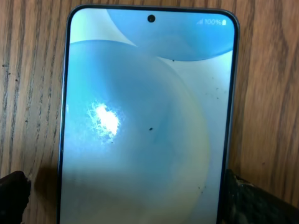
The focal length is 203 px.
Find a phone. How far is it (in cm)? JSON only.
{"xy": [148, 118], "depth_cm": 9.1}
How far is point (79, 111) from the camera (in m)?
0.093
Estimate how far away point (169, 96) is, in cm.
9.0
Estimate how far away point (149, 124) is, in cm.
9.1
